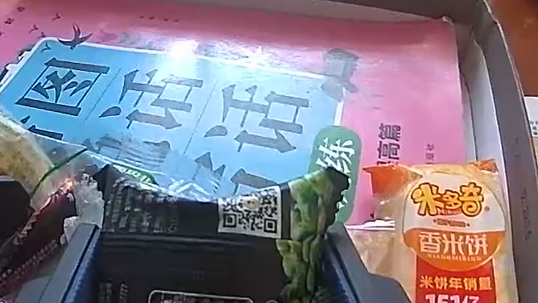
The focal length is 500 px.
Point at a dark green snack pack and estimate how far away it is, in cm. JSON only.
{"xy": [225, 276], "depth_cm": 9.1}
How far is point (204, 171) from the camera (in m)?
0.19
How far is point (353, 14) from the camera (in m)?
0.26
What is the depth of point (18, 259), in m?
0.15
